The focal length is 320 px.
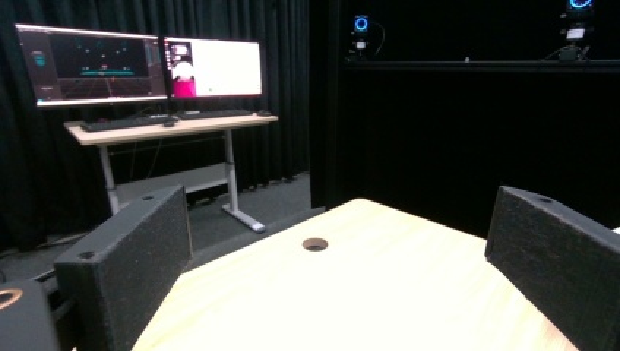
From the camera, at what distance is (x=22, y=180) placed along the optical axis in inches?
69.74

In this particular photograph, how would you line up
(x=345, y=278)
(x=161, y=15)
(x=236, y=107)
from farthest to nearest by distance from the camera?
1. (x=236, y=107)
2. (x=161, y=15)
3. (x=345, y=278)

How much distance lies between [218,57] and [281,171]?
120.5 centimetres

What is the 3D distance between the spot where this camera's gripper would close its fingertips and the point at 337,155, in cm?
173.1

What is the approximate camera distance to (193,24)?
215.0 centimetres

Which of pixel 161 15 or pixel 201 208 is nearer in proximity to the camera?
pixel 161 15

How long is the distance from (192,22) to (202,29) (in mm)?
79

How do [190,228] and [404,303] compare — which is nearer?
[404,303]

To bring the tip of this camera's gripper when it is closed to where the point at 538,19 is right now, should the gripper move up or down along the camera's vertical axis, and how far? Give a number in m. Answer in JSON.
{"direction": "up", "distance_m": 0.553}

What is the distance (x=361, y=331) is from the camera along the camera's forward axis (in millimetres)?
409

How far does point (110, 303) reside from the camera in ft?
0.197

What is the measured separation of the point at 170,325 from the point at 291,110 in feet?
8.293

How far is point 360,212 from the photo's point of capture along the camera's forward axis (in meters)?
0.741

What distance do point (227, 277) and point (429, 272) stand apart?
333 mm

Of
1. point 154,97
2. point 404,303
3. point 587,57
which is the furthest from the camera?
point 154,97

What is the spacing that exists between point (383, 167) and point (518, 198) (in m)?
1.787

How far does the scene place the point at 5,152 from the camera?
1702 mm

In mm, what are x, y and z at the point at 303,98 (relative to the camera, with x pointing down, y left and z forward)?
(-696, 61, 2872)

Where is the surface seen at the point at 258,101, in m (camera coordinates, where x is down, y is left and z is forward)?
(-0.599, 0.421, 2.567)

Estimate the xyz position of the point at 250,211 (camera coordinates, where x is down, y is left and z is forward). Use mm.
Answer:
(267, 445, 2382)

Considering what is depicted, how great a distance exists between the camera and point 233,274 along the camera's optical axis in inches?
20.66

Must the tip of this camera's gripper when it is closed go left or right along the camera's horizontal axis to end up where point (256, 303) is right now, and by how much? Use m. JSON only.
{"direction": "left", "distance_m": 0.087}

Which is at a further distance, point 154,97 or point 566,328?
point 154,97

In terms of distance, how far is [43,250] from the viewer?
6.277 ft

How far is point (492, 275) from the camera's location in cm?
51.8

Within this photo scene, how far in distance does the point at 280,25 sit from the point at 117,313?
2825 millimetres

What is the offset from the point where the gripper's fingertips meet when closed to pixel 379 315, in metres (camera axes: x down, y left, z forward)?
(0.185, -0.086, 0.323)
